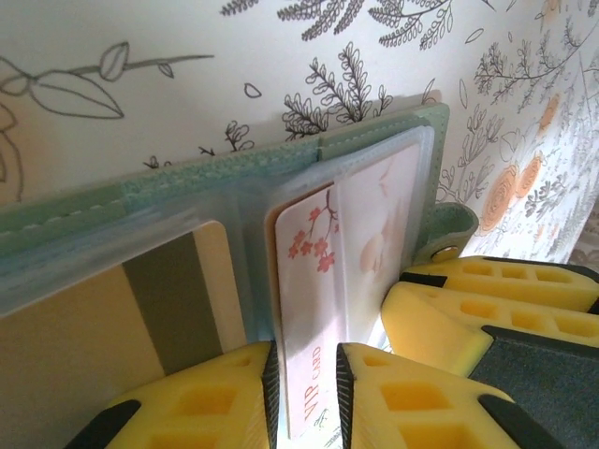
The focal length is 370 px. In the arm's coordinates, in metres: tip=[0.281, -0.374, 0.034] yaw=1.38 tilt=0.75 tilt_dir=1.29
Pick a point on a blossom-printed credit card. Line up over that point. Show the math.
Blossom-printed credit card: at (314, 309)
Where the gripper would land: (300, 350)
Gap right in the image ≈ 0.005 m
Gap up in the image ≈ 0.012 m
Image right, in the arm's axes = (cos(yaw), sin(yaw)) = (cos(1.38), sin(1.38)) = (0.190, 0.982)
Image up, in the arm's axes = (-sin(yaw), cos(yaw)) = (-0.982, 0.190)
Move = gap right × image right + gap up × image up = 0.005 × (0.190, 0.982) + 0.012 × (-0.982, 0.190) = (-0.011, 0.007) m
Goal = tip + move = (0.281, -0.374) + (-0.011, 0.007) = (0.270, -0.367) m
Distance to move = √((-0.011)² + 0.007²) = 0.013 m
Already lined up (within 0.02 m)? 0.013 < 0.02, so yes
